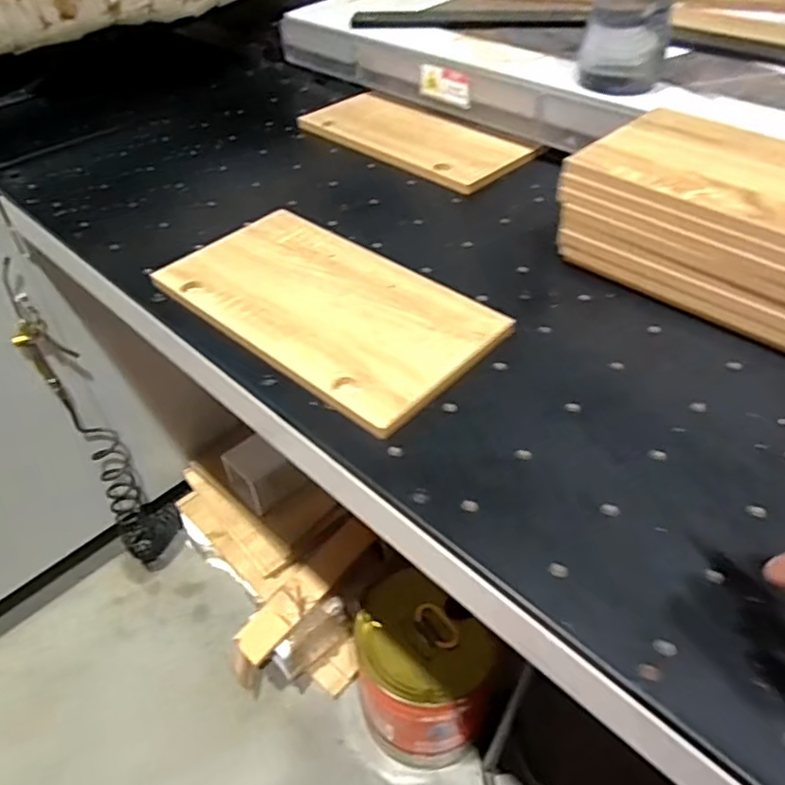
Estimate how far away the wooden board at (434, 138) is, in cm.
95.8
